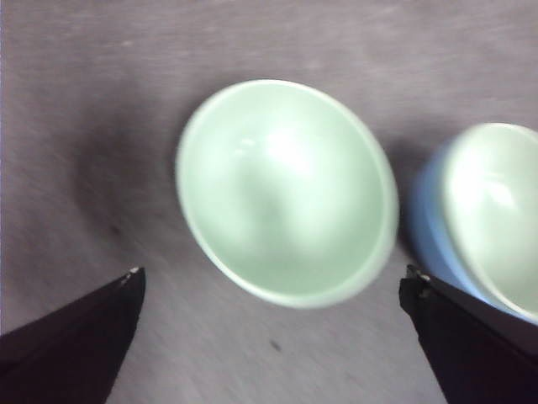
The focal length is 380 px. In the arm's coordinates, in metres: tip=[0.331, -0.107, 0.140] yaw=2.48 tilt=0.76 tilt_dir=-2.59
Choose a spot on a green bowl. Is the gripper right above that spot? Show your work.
Green bowl: at (287, 188)
Spot straight below the gripper: (211, 309)
Error right in the image ≈ 0.052 m
Error up in the image ≈ 0.089 m
Image right, in the arm's axes = (cos(yaw), sin(yaw)) = (cos(2.48), sin(2.48)) = (-0.789, 0.614)
Image up, in the arm's axes = (-sin(yaw), cos(yaw)) = (-0.614, -0.789)
Move = error right × image right + error up × image up = 0.052 × (-0.789, 0.614) + 0.089 × (-0.614, -0.789) = (-0.096, -0.038) m
Goal = tip + move = (0.331, -0.107) + (-0.096, -0.038) = (0.235, -0.145) m
Distance to move = √((-0.096)² + (-0.038)²) = 0.103 m
Lined up (within 0.02 m)? 0.103 ≥ 0.02, so no
